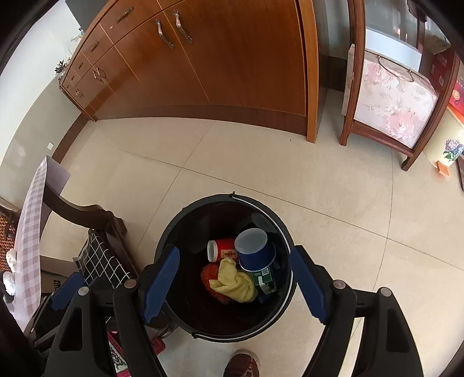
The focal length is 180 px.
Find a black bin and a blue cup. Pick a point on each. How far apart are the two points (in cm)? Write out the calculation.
Black bin: at (219, 216), depth ~ 35.0 cm
Blue cup: at (257, 253), depth ~ 32.3 cm
Difference across the image ~ 9.8 cm
Depth difference = 35.0 - 32.3 = 2.7 cm
Total distance = sqrt(difference across the image**2 + depth difference**2) = sqrt(9.8**2 + 2.7**2) = 10.2 cm
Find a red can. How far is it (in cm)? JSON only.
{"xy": [219, 249], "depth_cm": 38.4}
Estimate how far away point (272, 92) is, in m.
0.47
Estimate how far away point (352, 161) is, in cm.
50.2
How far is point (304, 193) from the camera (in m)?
0.51
